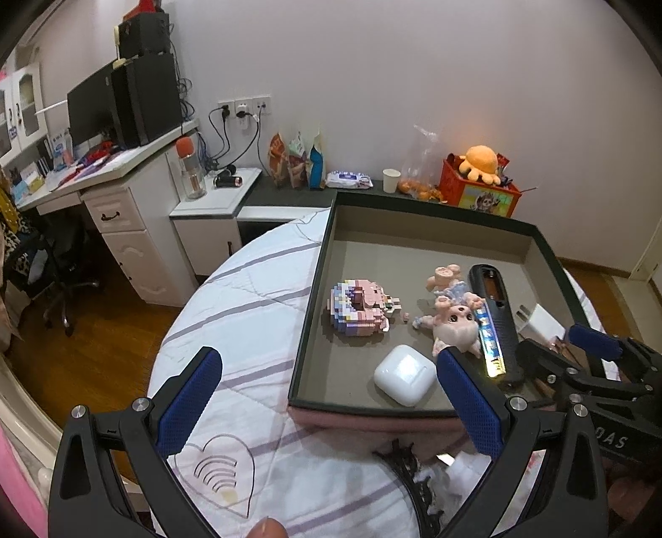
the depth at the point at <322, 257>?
22.0 cm

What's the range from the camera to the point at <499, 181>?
85.6 cm

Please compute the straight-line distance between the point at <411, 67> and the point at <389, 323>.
103.7 cm

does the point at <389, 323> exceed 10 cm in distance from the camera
yep

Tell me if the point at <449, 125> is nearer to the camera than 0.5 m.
nope

